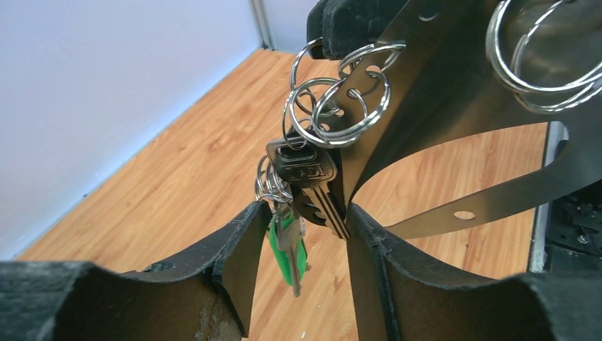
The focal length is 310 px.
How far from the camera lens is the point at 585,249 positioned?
1.227 feet

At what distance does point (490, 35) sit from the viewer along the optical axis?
3.57 inches

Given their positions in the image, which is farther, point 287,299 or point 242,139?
point 242,139

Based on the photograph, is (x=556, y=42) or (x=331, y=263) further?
(x=331, y=263)

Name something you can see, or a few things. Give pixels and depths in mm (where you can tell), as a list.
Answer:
- green tag (281, 254)
- keyring (334, 106)
- shiny metal plate (440, 92)
- keys (307, 172): 126 mm

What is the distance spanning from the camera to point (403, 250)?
0.301 ft

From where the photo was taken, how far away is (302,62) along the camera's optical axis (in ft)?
2.587

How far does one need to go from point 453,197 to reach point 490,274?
0.121 meters

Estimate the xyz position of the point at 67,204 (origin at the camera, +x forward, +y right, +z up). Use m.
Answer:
(0.579, -0.456, -0.059)

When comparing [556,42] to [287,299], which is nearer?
[556,42]

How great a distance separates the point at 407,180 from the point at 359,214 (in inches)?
15.60

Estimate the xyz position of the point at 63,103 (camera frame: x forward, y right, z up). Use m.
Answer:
(0.530, -0.425, 0.122)

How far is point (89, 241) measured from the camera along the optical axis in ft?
1.685

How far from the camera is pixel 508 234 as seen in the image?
410 mm

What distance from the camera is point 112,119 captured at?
0.610 metres

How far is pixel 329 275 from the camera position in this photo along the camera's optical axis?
0.411m

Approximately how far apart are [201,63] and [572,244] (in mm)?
787

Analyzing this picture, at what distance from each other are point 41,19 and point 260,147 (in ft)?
1.298
